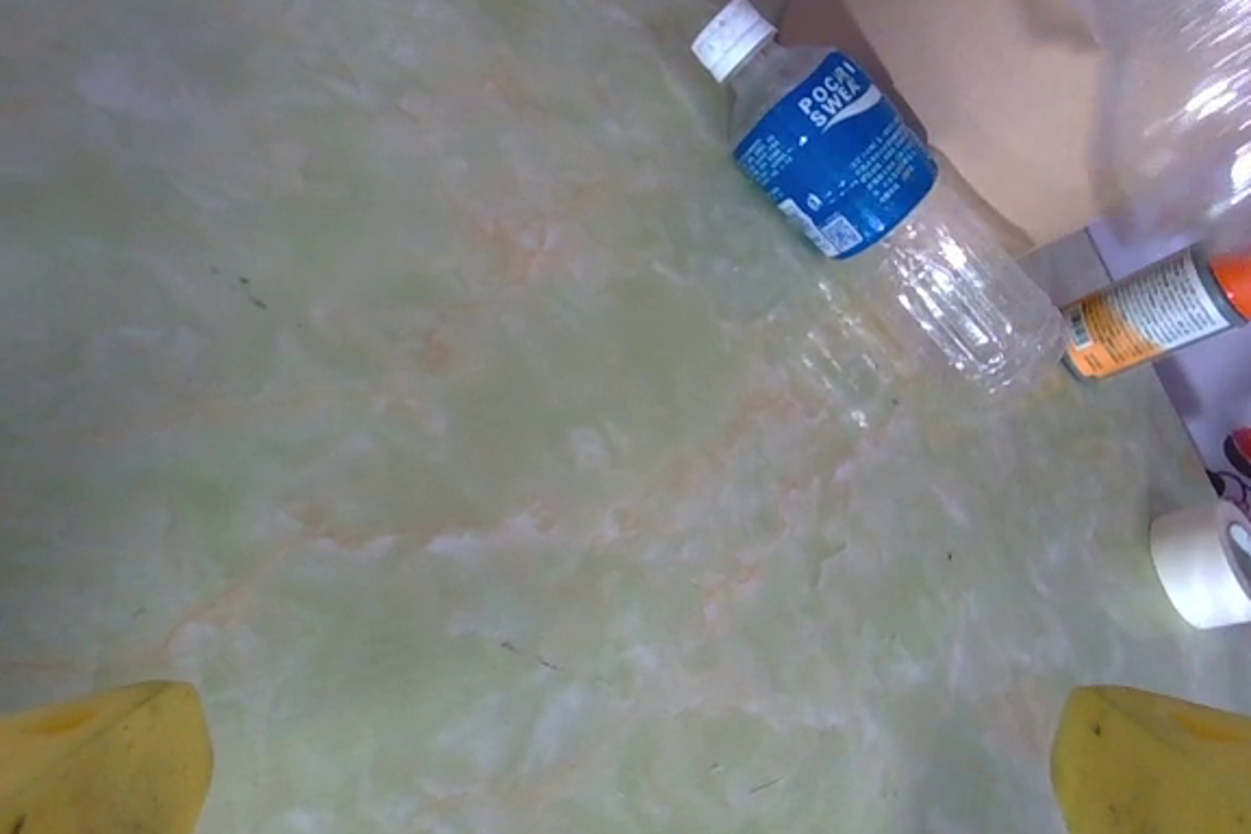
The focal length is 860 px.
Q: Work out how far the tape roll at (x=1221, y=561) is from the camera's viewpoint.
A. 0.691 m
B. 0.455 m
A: B
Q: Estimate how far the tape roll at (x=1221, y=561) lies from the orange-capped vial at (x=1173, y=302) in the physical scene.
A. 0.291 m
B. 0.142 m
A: B
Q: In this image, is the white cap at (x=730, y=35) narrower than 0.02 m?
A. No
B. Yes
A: A
